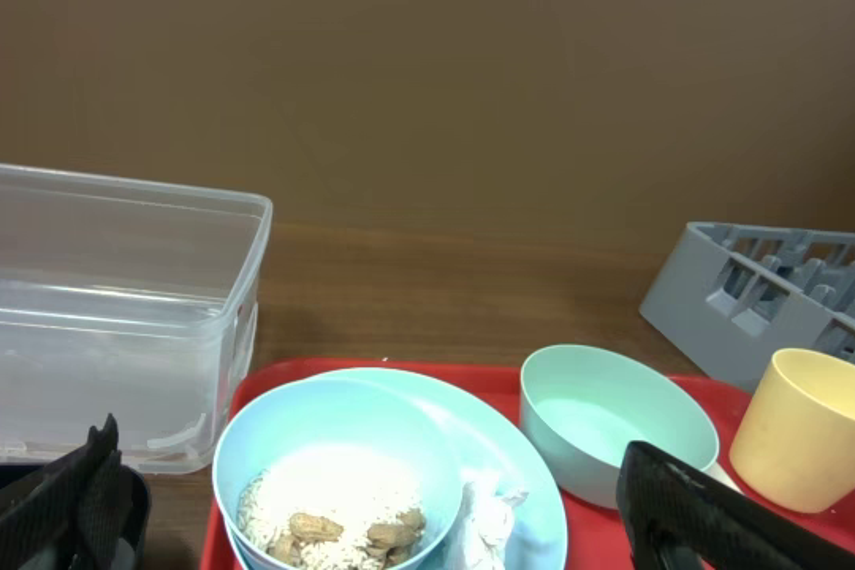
Distance and direction, both horizontal and vertical, from the gripper's aim to the red tray at (844, 524) (inches)?
=> Right: 12 inches / down: 8 inches.
How far must the fingertips go to be at the small yellow cup at (806, 440) (inches)?
=> Approximately 13 inches.
Tell me the distance from the camera to the red tray at (844, 524). Give it in inches.
=> Approximately 13 inches.
How much does the wrist need to advance for the fingertips to be even with the pale green bowl at (599, 402) (inches)?
=> Approximately 9 inches.
Does reaching the pale green bowl at (599, 402) mean moving the hand left or right?
=> Right.
